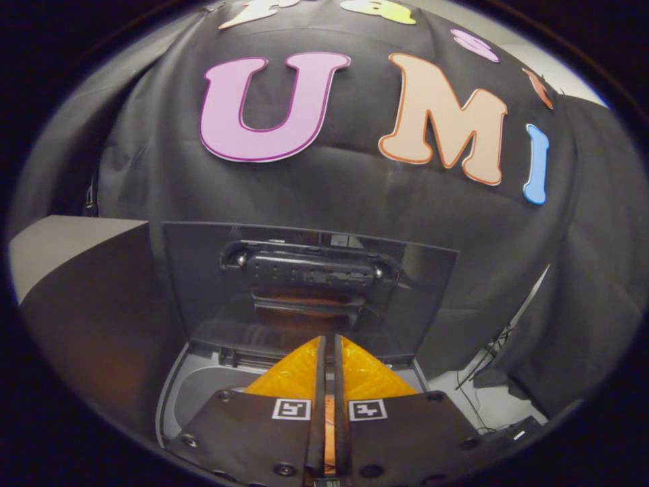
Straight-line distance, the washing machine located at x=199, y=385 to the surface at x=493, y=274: 73.1 cm.
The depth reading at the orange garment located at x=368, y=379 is 8.4 cm.
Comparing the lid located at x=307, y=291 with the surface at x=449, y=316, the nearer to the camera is the lid located at x=307, y=291.
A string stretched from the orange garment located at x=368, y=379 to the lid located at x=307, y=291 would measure 16.0 cm.
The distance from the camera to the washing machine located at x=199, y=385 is 20.2 cm.
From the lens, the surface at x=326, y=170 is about 38.1 cm away.
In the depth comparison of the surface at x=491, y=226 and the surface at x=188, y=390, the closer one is the surface at x=188, y=390.
